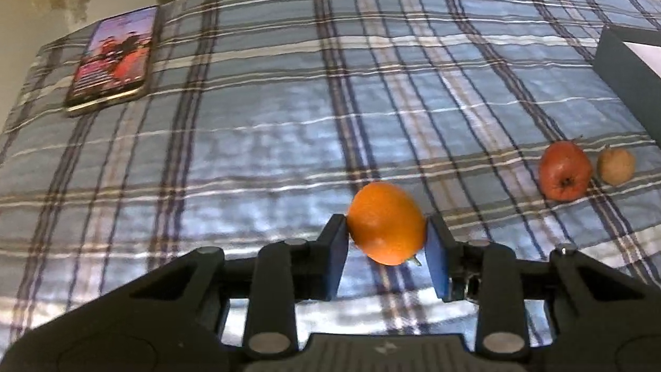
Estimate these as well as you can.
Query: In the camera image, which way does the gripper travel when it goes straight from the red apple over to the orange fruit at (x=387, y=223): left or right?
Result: left
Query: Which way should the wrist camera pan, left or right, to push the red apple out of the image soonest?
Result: left
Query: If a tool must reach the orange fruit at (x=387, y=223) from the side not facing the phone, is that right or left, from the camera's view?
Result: right
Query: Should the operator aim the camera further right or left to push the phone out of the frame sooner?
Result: right
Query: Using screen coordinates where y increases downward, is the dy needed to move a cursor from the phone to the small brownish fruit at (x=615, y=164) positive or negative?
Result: positive
